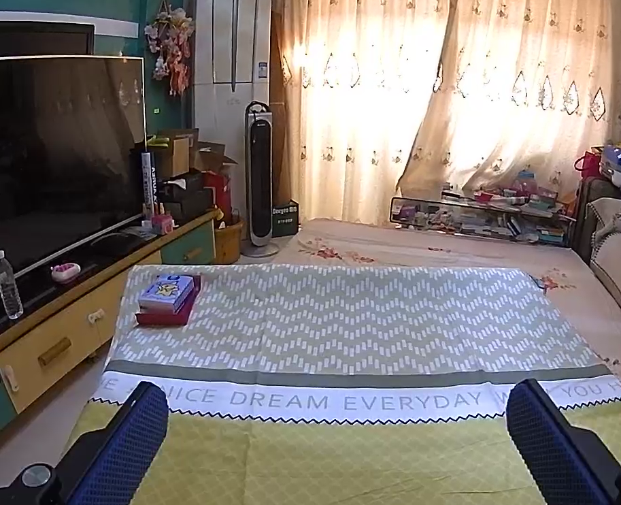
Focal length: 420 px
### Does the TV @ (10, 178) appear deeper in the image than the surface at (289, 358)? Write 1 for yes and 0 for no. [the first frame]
1

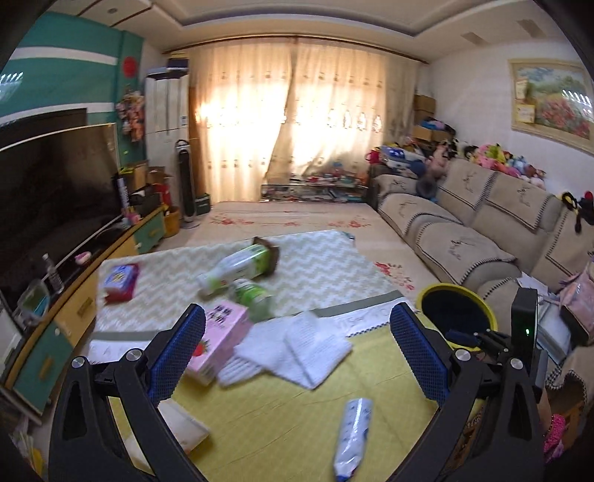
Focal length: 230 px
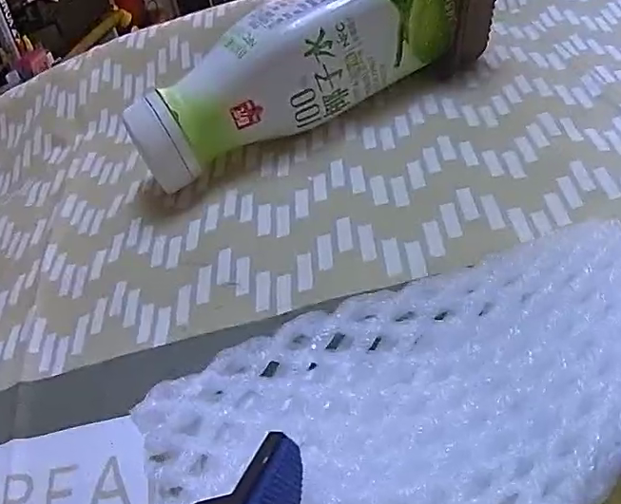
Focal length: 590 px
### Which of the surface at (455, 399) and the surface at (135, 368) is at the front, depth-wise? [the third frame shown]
The surface at (455, 399).

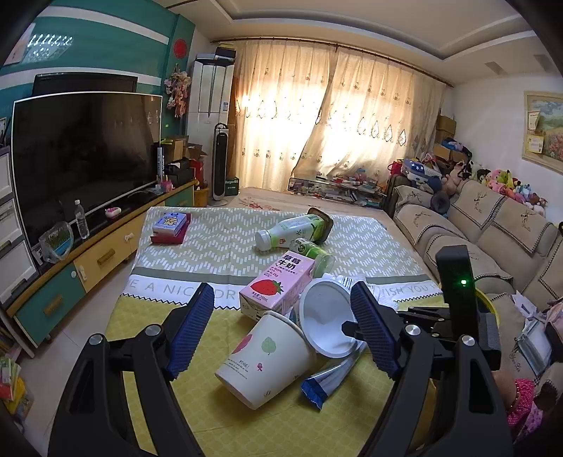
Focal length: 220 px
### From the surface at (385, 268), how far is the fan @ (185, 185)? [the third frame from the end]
About 7.0 feet.

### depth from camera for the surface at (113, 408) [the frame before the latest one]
About 0.5 feet.

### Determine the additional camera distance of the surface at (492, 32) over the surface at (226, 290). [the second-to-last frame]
About 0.3 feet.

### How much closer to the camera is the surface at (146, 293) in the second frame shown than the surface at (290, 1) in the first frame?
7.6 feet.

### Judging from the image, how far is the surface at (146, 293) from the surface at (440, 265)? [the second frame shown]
About 4.9 feet.

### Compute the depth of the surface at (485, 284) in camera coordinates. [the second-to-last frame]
About 0.5 feet.

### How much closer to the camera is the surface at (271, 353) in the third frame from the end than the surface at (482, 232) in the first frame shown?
7.5 feet.

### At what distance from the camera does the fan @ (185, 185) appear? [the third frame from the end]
About 7.3 feet.

